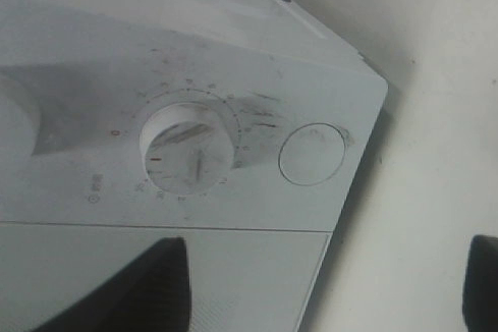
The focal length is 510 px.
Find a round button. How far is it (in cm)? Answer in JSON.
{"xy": [312, 154], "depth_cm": 25.2}
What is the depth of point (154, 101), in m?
0.211
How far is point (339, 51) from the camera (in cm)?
27.4
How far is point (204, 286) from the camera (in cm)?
26.6
